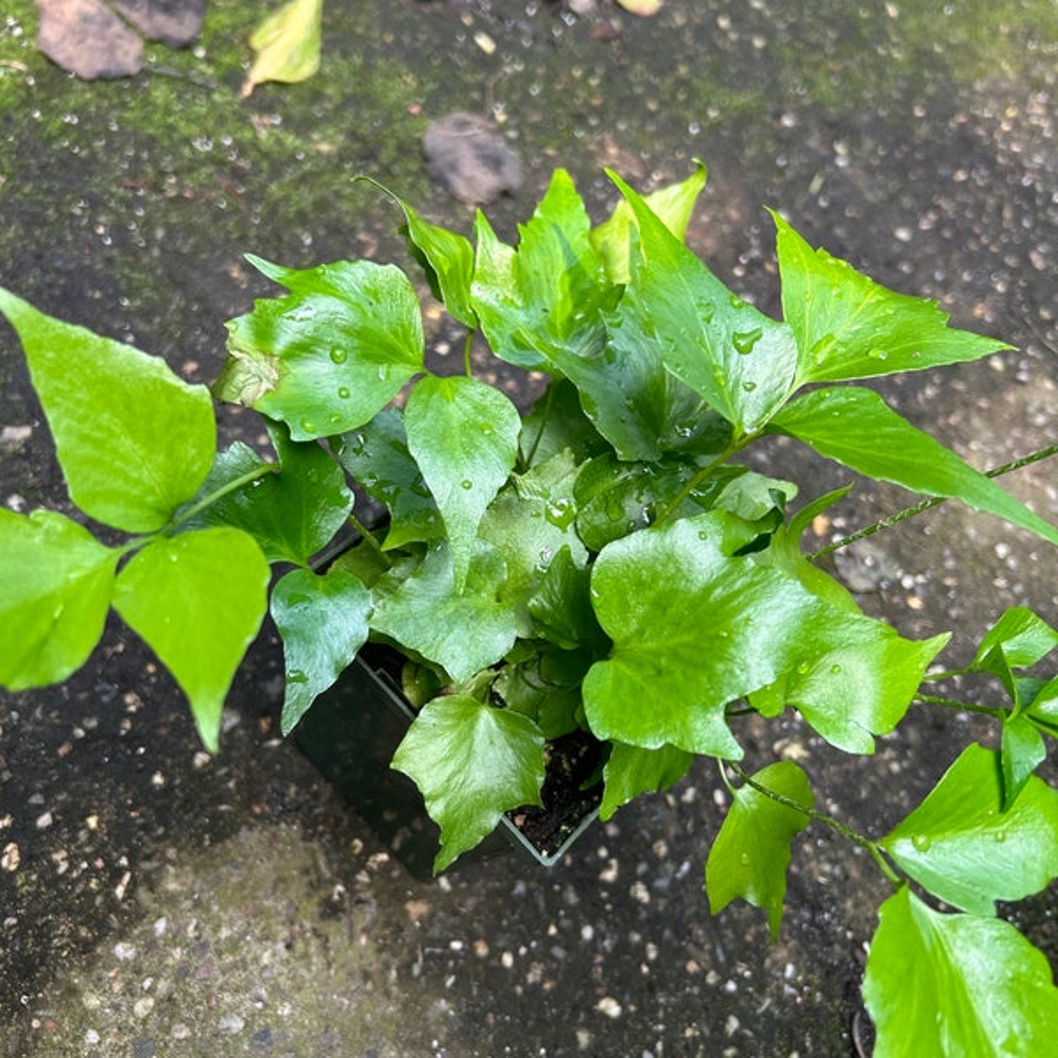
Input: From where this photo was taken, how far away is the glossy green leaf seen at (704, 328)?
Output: about 0.453 metres
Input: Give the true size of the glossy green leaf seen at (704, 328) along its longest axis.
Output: about 0.074 metres
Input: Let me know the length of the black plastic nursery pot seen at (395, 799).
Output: about 0.103 metres
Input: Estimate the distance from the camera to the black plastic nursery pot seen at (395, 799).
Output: about 0.601 metres
